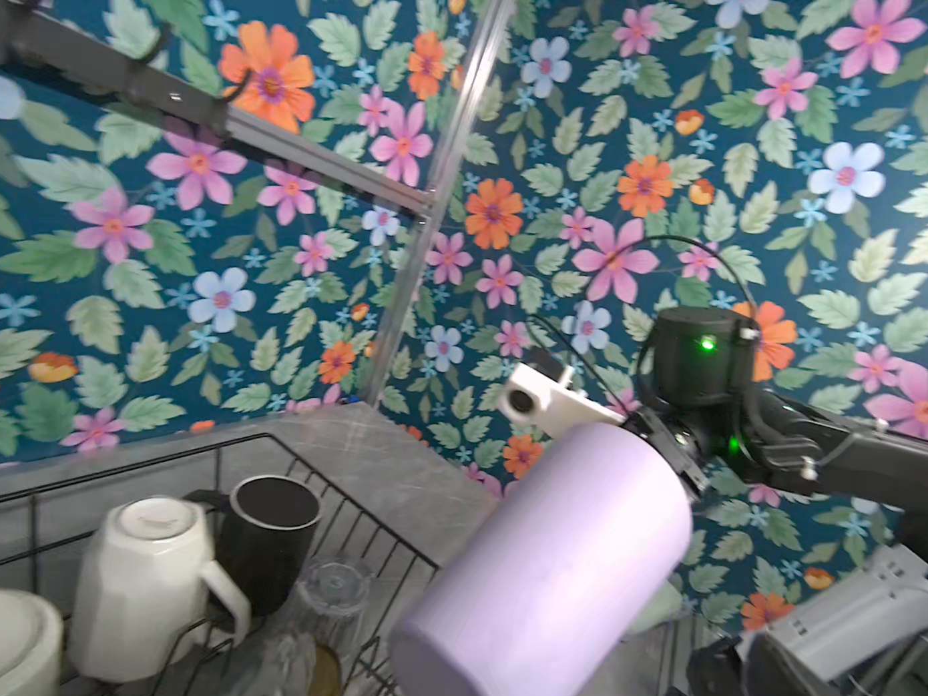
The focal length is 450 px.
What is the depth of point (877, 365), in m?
0.66
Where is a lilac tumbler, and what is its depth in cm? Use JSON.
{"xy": [518, 621], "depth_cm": 15.7}
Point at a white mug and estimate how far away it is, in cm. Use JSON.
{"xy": [148, 568], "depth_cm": 31.5}
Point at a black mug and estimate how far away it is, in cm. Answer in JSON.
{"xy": [268, 510], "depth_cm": 41.0}
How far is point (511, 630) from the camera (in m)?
0.15
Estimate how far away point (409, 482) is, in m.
0.77
